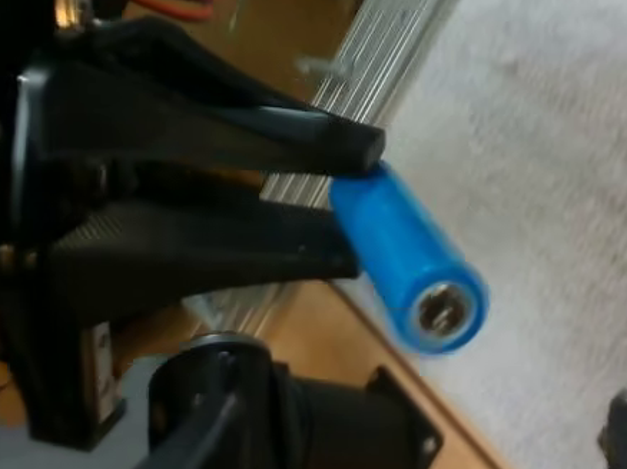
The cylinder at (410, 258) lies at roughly 6.4 in from the camera.
